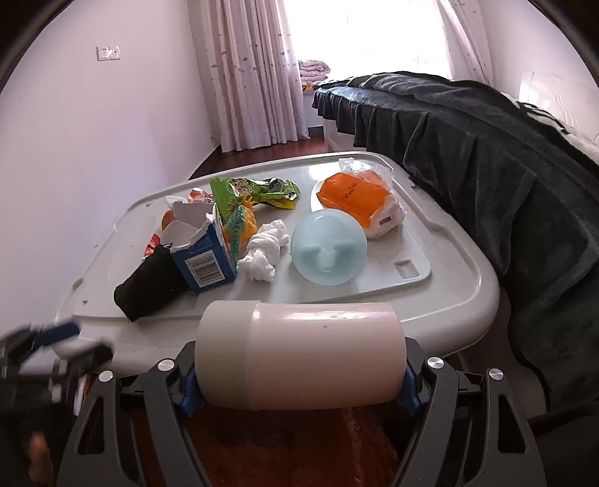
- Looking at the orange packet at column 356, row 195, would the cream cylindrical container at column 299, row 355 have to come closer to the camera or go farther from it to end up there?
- farther
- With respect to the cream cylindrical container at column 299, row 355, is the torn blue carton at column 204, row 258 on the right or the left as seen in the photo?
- left
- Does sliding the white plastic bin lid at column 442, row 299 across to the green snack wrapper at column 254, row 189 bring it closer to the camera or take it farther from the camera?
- farther
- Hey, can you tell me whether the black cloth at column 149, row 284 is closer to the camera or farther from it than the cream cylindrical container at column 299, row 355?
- farther
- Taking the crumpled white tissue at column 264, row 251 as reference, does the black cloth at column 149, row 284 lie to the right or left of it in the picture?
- left
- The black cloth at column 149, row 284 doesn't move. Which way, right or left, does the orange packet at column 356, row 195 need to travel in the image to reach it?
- left
